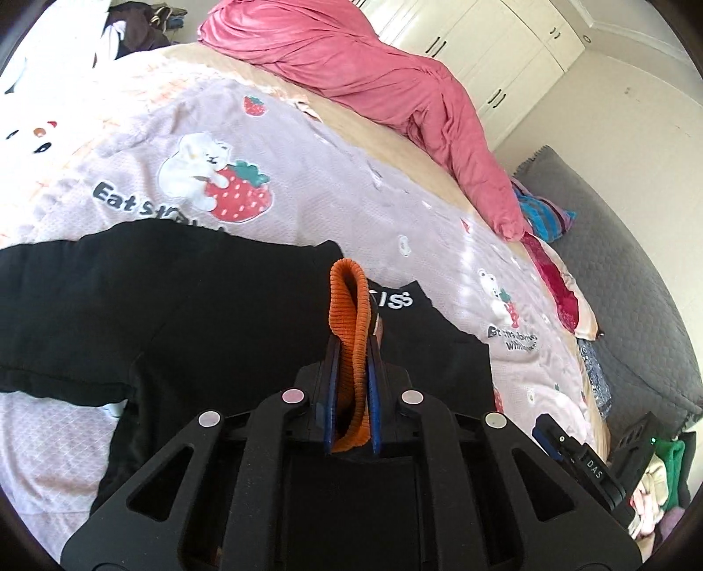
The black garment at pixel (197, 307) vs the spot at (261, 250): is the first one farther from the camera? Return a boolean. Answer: False
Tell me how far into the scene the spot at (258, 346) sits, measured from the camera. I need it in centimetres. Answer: Approximately 19.6 cm.
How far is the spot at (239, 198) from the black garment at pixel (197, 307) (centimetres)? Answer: Approximately 16.2 cm.
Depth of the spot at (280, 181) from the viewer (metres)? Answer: Approximately 0.347 m.
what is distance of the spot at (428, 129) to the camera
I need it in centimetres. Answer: Approximately 100.6 cm.
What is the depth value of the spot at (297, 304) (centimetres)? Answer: Approximately 24.2 cm.
